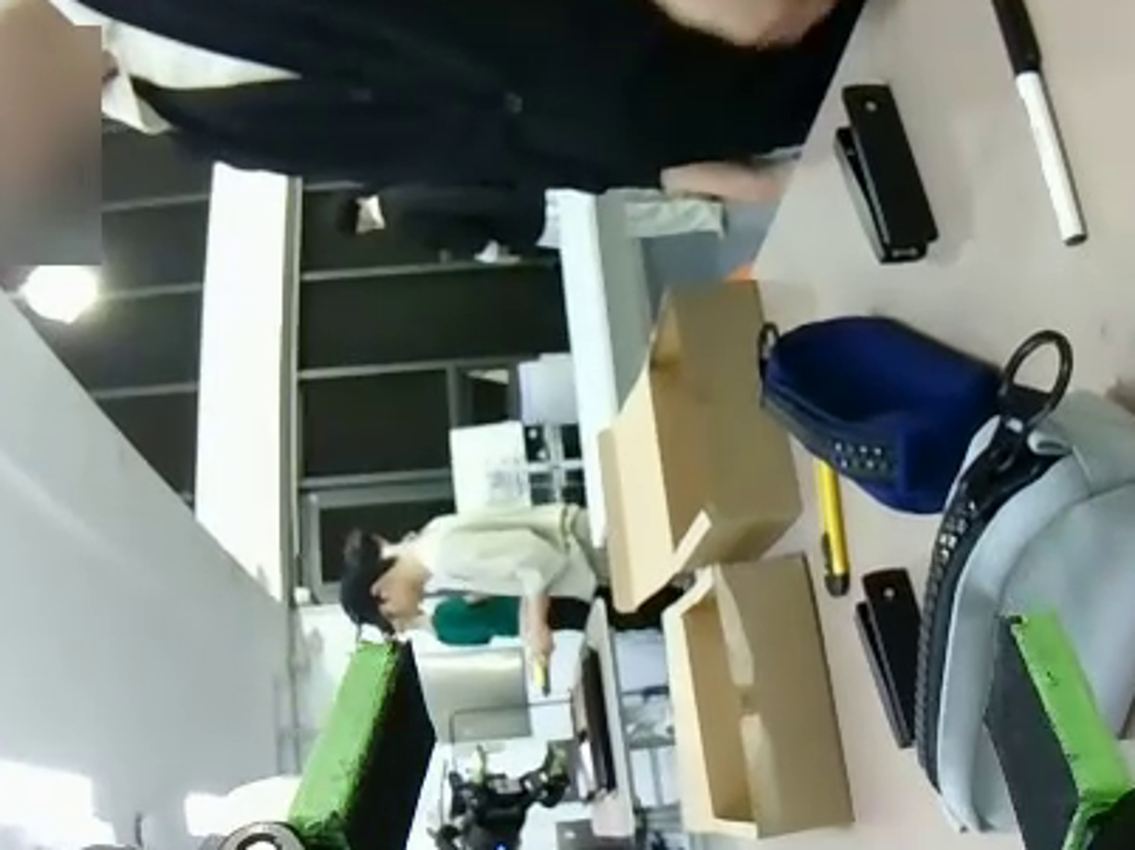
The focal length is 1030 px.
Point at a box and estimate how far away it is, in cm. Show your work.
Pixel: (760, 749)
Opposite edges: (732, 567), (769, 833)
Span in pixels = sqrt((769 - 732)^2 + (833 - 567)^2) = 269 px
Real span: about 23.0 cm
Depth = focal length * real span / span in pixels = 1030 * 23.0 / 269 = 88.1 cm
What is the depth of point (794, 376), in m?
0.640
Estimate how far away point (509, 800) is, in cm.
118.9
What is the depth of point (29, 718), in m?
2.564
